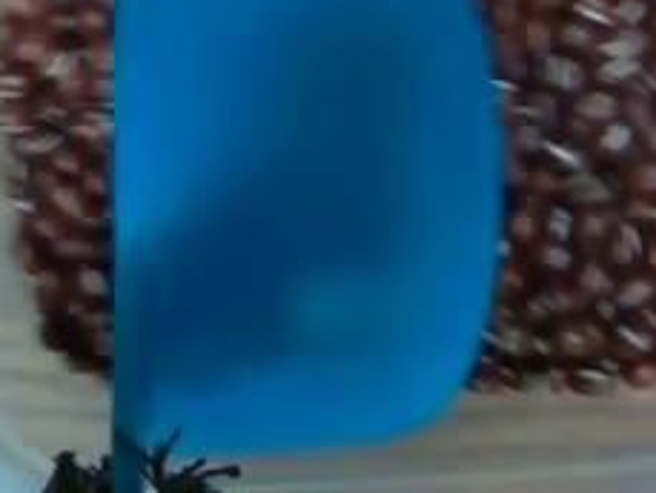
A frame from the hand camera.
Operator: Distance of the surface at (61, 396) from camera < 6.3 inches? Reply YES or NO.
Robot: NO
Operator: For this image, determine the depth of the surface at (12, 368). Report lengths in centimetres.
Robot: 21 centimetres
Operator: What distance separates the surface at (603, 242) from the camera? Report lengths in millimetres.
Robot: 172 millimetres
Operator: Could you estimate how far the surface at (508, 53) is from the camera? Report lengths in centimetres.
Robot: 16 centimetres
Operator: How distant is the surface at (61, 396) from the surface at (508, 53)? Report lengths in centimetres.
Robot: 12 centimetres
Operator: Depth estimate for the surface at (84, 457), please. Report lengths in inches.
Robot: 8 inches
